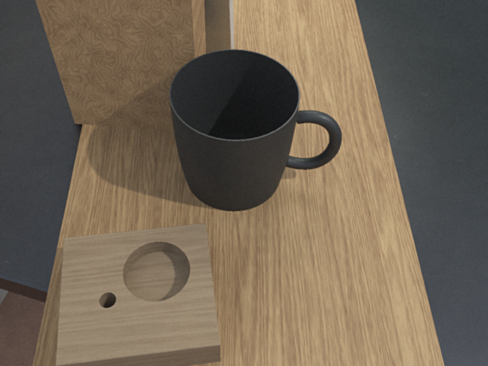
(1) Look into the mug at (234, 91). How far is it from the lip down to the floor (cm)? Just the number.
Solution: 9
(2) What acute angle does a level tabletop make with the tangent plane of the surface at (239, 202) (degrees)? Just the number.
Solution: 83
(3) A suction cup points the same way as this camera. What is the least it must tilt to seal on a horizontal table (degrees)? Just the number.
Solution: 37
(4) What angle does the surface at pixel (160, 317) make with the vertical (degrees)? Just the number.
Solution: 90
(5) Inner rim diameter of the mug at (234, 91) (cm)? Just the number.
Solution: 9
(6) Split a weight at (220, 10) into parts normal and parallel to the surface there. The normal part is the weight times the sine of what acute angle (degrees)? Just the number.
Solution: 16
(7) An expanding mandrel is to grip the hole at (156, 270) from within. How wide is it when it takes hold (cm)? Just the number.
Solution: 5
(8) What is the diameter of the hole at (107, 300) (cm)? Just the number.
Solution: 1
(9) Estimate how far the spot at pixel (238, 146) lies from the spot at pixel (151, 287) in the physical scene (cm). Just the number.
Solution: 12
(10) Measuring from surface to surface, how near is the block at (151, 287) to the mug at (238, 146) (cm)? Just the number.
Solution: 3
